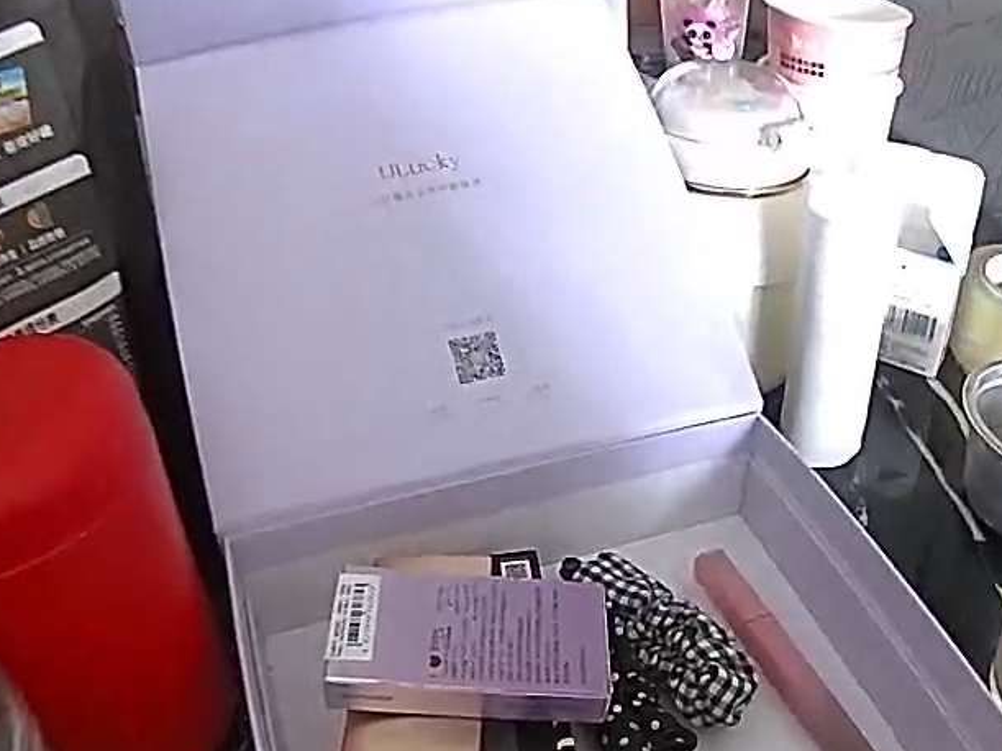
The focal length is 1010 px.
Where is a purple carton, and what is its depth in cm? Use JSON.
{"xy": [469, 640], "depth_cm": 32.1}
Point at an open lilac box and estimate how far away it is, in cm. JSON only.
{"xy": [899, 617], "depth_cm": 33.1}
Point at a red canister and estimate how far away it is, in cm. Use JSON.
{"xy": [38, 551], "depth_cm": 26.0}
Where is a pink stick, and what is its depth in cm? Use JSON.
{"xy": [784, 674], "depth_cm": 35.4}
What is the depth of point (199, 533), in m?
0.413
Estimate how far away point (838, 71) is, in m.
0.488
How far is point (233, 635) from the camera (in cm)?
39.0
